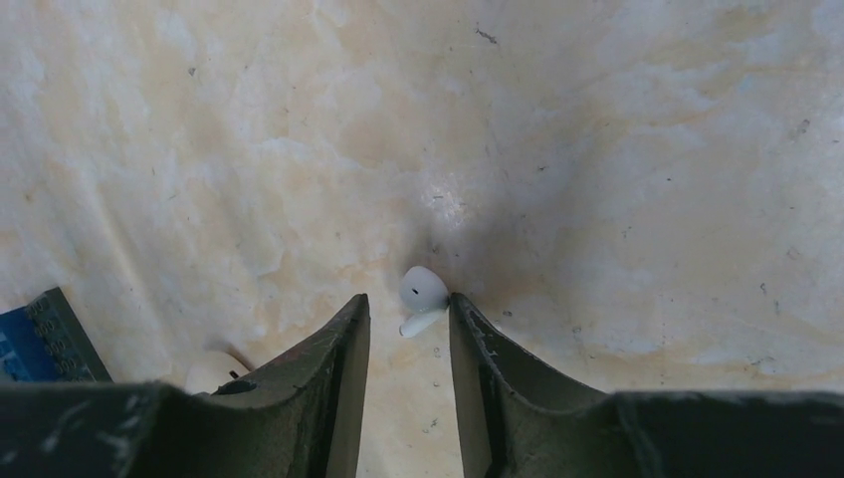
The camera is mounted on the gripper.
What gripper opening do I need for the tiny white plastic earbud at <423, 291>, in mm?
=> 18 mm.
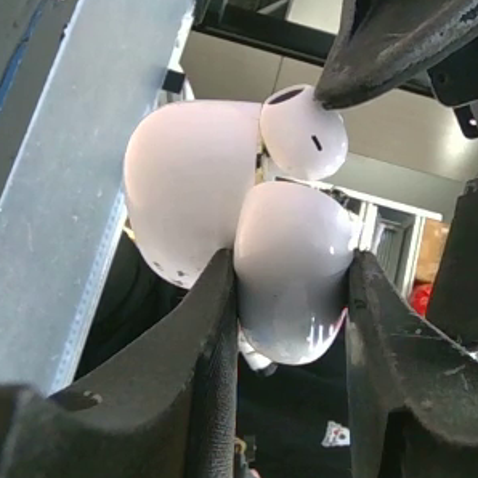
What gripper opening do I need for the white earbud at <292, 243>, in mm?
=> 20 mm.
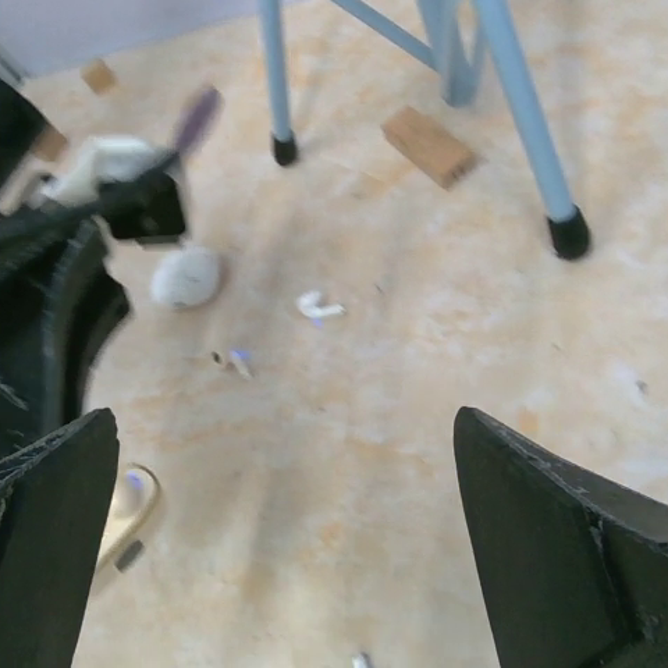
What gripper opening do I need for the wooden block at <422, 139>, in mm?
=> 32 mm.
